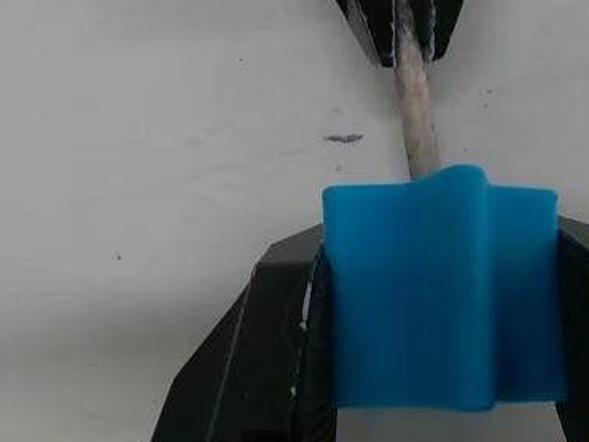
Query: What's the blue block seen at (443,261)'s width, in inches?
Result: ~1.1 inches.
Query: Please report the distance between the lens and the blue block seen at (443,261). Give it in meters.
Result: ~0.077 meters.
